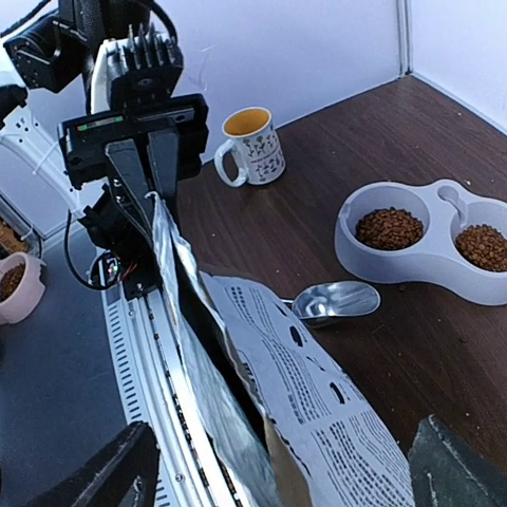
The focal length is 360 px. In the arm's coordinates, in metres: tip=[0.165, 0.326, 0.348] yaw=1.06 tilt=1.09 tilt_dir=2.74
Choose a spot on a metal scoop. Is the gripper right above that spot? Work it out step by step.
Metal scoop: pixel (322, 303)
Where the gripper would land: (343, 476)
Offset right in the picture ≈ -0.008 m
Offset up in the picture ≈ 0.211 m
Picture right, in the arm's axes = (cos(yaw), sin(yaw)) = (cos(1.06), sin(1.06)) = (0.489, 0.872)
Picture up, in the arm's axes = (-sin(yaw), cos(yaw)) = (-0.872, 0.489)
Move = offset right × picture right + offset up × picture up = -0.008 × (0.489, 0.872) + 0.211 × (-0.872, 0.489) = (-0.188, 0.096) m
Goal = tip + move = (0.165, 0.326) + (-0.188, 0.096) = (-0.023, 0.422) m
Length of the move = √((-0.188)² + 0.096²) = 0.211 m
Lined up (within 0.02 m)? 0.211 ≥ 0.02, so no
